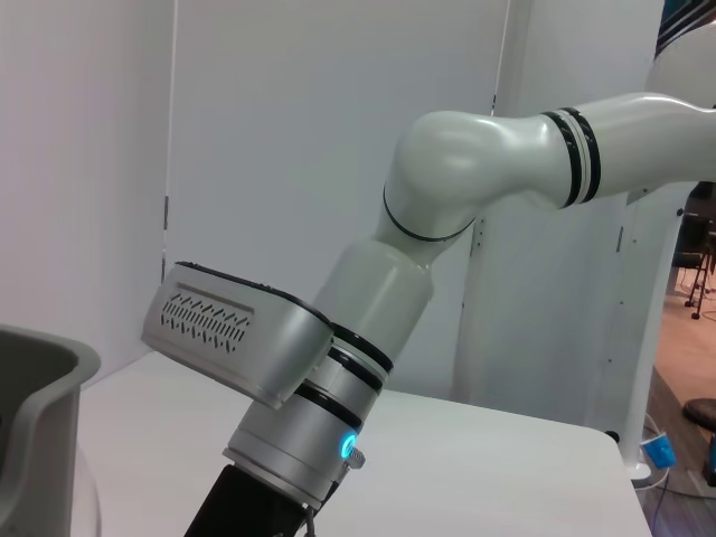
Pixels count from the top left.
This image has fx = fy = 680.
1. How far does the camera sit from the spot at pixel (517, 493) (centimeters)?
Roughly 62.1 cm.
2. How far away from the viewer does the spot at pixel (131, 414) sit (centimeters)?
Looks like 69.7 cm.
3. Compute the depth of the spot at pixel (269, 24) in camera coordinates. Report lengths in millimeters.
Close to 802 mm.
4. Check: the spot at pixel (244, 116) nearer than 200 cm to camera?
yes
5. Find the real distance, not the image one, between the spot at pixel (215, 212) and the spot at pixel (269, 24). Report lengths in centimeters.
Approximately 23.3 cm.
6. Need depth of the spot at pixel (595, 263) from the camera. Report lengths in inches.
It's roughly 35.2 in from the lens.
